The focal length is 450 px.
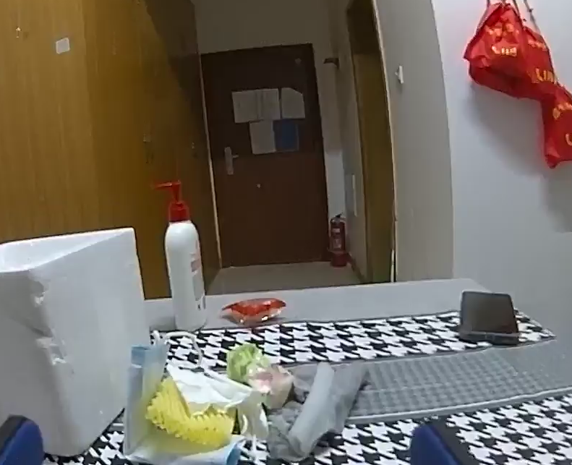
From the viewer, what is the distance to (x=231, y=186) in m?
4.110

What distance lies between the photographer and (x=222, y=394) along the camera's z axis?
0.341 metres

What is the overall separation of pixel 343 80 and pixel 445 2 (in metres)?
2.122

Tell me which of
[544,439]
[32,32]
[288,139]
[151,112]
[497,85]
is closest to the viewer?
[544,439]

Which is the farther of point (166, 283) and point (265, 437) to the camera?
point (166, 283)

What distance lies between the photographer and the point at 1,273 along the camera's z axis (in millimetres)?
281

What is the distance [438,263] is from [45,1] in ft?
6.147

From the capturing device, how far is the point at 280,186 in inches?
161.87

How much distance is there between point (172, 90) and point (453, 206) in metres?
2.116

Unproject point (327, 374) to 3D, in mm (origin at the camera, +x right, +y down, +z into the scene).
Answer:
(38, 125, 378)

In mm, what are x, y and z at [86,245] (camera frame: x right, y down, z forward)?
(-171, 8, 356)

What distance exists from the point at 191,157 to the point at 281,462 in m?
3.237

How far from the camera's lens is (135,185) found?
2.005m

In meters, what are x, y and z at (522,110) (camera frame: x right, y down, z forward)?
(0.861, -0.461, 1.402)

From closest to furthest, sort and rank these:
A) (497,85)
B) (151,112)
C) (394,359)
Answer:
(394,359) → (497,85) → (151,112)

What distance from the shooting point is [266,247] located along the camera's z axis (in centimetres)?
419.3

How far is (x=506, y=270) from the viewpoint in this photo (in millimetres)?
1488

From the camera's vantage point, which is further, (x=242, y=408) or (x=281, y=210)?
(x=281, y=210)

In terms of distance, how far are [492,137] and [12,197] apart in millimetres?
1837

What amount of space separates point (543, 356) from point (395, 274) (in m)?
1.943

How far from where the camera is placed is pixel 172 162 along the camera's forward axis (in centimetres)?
273.0

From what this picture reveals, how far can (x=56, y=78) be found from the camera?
148.4 cm

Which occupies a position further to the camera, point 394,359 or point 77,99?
point 77,99
